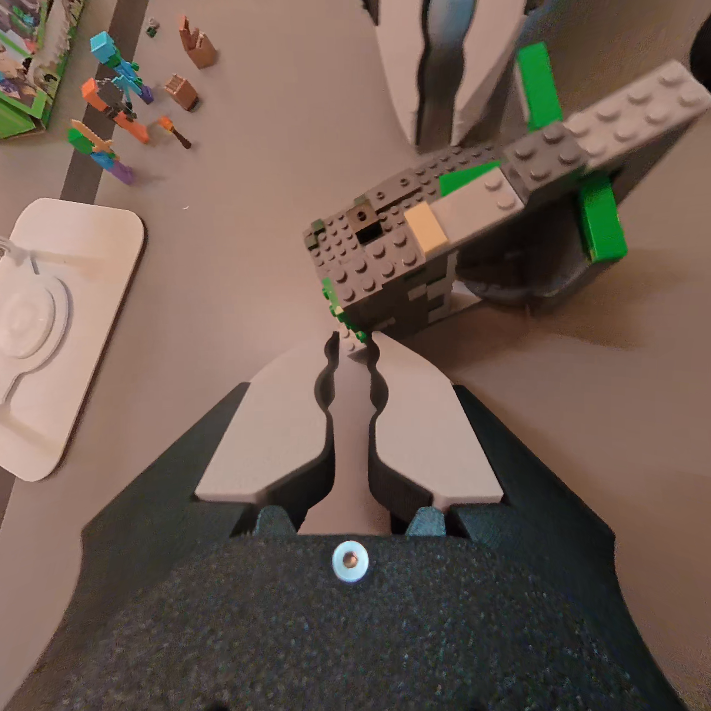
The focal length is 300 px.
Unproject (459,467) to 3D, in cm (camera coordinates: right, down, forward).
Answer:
(2.4, 2.6, 6.9)

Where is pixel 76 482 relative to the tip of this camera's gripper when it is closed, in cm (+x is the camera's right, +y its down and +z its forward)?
(-20.5, 10.3, 7.8)

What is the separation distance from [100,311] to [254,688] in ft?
0.950

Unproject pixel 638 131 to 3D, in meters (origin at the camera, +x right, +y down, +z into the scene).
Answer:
(0.078, -0.062, 0.082)

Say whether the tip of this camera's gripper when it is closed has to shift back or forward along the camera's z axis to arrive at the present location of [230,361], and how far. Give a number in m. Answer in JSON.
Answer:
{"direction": "forward", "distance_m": 0.061}

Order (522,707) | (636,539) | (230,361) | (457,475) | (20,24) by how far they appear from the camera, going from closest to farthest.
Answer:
1. (522,707)
2. (457,475)
3. (636,539)
4. (230,361)
5. (20,24)

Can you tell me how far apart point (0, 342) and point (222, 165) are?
9.39 inches

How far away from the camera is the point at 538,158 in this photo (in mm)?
83

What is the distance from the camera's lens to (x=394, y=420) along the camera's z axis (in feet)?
0.266

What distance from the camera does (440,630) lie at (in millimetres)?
42

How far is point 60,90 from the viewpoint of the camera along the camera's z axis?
0.315 m

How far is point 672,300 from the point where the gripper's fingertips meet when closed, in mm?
156

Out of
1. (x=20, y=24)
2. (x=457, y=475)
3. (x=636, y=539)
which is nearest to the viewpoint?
(x=457, y=475)

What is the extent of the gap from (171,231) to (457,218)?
240 mm

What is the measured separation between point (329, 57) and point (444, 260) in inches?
9.39

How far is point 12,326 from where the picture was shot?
25.1cm

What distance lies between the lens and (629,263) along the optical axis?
0.498 ft

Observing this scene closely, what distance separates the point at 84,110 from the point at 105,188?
0.108 metres

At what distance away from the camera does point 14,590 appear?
0.219 meters

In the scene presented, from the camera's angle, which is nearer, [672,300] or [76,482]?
[672,300]

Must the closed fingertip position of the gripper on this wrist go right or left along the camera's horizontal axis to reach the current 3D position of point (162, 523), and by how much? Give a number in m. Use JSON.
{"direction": "left", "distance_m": 0.036}

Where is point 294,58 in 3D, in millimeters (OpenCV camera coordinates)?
(-48, -234, 235)

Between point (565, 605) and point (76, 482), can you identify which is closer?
point (565, 605)

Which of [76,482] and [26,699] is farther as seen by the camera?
[76,482]

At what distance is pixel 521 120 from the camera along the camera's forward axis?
0.107m

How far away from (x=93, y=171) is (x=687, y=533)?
48.4cm

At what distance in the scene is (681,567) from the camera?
0.128 m
